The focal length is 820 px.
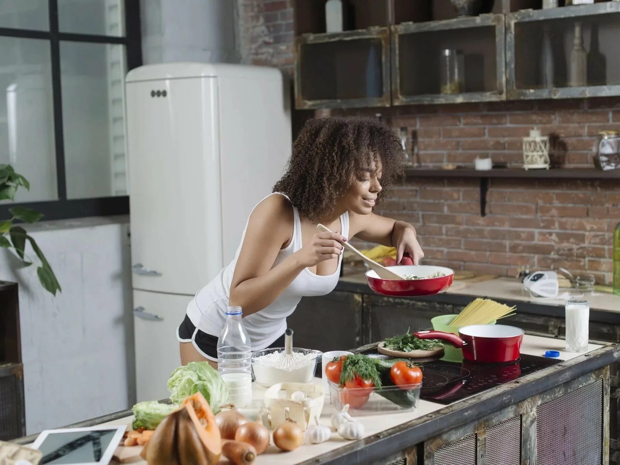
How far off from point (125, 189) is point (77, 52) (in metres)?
0.82

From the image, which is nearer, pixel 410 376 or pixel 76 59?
pixel 410 376

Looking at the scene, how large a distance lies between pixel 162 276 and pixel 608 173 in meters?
2.32

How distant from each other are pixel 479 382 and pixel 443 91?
2.15m

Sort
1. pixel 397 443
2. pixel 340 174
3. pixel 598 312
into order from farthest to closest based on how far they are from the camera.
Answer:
pixel 598 312
pixel 340 174
pixel 397 443

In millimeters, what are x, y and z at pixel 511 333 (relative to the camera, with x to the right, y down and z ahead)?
(608, 303, 2477)

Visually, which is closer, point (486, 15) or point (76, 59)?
point (486, 15)

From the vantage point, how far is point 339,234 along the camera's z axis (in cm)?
232

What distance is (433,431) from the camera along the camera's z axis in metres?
1.98

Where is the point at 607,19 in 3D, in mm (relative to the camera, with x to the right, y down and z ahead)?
(1291, -926, 3565)

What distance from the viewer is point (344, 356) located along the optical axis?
7.05 ft

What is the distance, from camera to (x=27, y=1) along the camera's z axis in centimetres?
439

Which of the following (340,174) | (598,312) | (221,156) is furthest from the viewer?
(221,156)

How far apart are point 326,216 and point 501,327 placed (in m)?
0.66

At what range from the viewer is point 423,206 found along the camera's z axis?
15.1 ft

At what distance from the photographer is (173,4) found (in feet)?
15.8

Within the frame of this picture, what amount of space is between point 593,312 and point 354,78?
5.88 ft

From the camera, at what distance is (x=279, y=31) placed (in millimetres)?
5066

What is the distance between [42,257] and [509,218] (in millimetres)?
2344

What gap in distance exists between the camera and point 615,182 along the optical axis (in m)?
3.89

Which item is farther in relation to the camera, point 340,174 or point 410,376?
point 340,174

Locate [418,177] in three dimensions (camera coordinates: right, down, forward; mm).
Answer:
(605, -308, 4609)

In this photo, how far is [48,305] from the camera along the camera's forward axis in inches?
170
